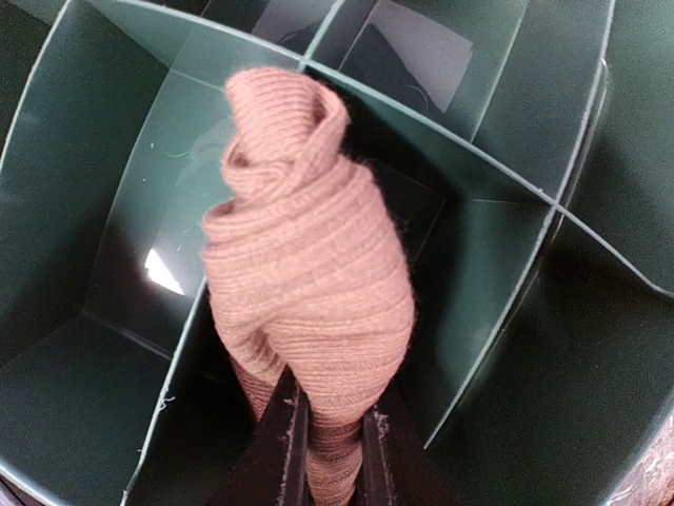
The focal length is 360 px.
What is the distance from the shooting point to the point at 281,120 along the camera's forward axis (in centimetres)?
6.2

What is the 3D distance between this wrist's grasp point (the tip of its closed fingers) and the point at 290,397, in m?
0.019

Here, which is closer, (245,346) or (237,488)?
(237,488)

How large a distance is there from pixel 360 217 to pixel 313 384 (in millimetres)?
32

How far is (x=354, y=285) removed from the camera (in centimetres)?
6.1

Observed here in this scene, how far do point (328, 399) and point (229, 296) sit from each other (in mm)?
26

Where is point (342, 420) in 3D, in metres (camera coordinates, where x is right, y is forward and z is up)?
(0.003, 0.064, -0.032)

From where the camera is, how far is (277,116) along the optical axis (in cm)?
6.2

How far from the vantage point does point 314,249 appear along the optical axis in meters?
0.060

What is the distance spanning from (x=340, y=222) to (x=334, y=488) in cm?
6.1

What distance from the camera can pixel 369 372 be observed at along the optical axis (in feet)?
0.207

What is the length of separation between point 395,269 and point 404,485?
36mm

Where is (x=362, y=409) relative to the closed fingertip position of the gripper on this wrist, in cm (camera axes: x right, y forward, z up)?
(0.5, -2.1, 0.3)

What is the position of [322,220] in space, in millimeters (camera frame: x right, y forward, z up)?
(-1, 60, 6)

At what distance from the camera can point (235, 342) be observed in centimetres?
7.0

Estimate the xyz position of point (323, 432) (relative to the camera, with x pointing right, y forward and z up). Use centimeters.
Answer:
(-0.1, 6.5, -3.5)

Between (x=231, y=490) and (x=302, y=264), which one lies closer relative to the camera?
(x=231, y=490)

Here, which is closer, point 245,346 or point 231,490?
point 231,490

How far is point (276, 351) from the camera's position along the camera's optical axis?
0.070 meters

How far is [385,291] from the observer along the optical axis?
0.062m

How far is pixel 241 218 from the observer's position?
6.2cm
